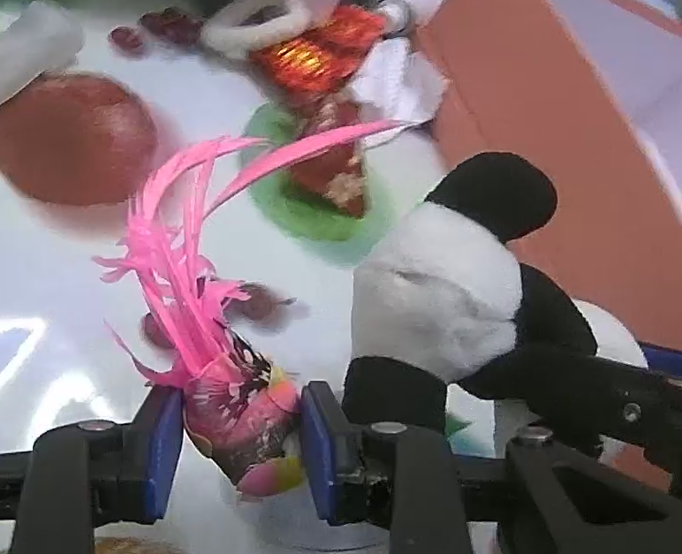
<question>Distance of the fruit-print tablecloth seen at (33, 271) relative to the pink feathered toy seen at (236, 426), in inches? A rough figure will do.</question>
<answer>6 in</answer>
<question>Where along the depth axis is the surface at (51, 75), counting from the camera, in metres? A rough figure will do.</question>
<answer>0.30 m</answer>
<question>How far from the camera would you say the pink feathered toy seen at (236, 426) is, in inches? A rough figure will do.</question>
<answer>6 in</answer>
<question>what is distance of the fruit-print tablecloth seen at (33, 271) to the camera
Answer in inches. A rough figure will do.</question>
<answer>10 in</answer>
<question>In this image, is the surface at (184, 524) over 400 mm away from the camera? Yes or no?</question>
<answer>No</answer>
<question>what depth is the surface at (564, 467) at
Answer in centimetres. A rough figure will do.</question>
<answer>9 cm</answer>
